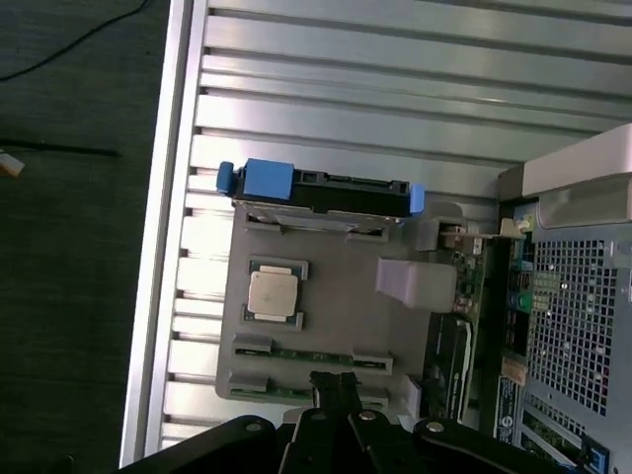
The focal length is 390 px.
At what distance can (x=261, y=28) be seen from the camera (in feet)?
1.254

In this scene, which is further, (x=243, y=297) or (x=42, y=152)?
(x=42, y=152)

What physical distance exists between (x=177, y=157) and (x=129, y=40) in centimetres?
111.6

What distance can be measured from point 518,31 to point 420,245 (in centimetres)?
24.3

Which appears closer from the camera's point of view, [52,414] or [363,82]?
[363,82]

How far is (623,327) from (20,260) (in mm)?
1467

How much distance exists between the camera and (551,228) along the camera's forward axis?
30.9cm

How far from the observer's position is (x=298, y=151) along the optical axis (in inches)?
15.00

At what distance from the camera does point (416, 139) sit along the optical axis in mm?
385

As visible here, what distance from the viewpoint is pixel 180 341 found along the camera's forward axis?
37.3 centimetres

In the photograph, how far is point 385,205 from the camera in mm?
223

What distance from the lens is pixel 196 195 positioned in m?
0.376

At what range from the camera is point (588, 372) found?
9.97 inches

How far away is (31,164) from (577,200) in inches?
56.87

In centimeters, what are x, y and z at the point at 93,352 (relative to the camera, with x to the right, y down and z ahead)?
(-68.1, 34.0, 118.3)

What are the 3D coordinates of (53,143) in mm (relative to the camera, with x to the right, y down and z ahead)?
(-824, -309, 1213)

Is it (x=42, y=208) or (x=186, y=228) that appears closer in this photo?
(x=186, y=228)

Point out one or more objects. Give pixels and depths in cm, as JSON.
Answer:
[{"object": "square silver processor chip", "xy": [272, 293], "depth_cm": 35.3}, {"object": "ram", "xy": [311, 354], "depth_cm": 36.1}, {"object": "hard drive", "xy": [326, 195], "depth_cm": 22.3}, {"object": "slatted tabletop", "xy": [395, 99], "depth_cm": 38.5}, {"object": "grey holder", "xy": [337, 305], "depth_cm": 36.7}]
